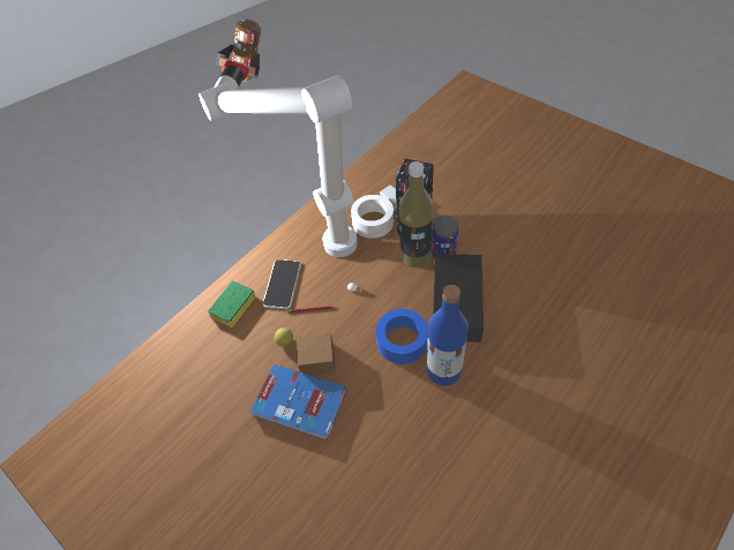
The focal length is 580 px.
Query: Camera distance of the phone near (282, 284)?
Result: ~141 cm.
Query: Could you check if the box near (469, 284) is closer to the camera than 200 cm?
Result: Yes.
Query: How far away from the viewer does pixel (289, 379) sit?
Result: ~124 cm.
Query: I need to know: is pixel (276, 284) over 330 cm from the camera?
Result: No.
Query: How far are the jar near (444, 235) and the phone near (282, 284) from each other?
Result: ~41 cm.
